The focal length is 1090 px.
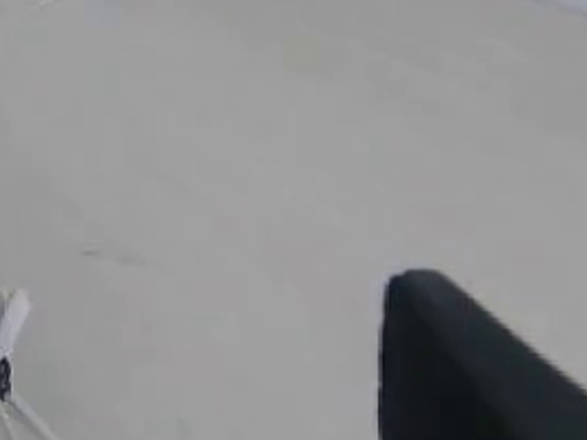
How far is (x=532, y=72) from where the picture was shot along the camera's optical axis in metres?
0.721

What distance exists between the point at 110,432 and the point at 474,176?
252 millimetres

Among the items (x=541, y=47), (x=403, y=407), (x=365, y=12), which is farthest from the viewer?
(x=365, y=12)

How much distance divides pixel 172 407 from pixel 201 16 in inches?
16.18

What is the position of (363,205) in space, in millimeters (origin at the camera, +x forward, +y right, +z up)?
(651, 40, 9)

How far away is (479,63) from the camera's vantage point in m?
0.740

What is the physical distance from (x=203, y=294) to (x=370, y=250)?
9.5cm

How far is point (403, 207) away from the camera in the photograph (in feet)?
2.105

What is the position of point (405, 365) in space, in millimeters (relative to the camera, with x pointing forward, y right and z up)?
(111, 10, -14)

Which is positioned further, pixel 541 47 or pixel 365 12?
pixel 365 12

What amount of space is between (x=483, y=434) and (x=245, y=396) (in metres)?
0.466

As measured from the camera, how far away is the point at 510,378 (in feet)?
0.328

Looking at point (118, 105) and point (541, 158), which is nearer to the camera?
point (541, 158)

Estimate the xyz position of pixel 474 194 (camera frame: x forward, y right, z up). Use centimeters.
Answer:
(63.8, 10.0, 1.6)

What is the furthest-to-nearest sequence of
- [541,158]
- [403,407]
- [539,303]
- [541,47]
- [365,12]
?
[365,12], [541,47], [541,158], [539,303], [403,407]

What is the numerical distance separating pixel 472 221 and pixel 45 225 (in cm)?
26.6

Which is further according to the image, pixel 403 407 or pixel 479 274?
pixel 479 274

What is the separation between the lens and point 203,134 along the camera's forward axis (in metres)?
0.743

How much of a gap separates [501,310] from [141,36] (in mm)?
423

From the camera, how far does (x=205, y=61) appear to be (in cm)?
82.0

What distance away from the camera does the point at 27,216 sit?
0.709 m

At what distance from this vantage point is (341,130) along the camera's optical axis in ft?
2.342

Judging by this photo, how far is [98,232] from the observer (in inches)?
26.79
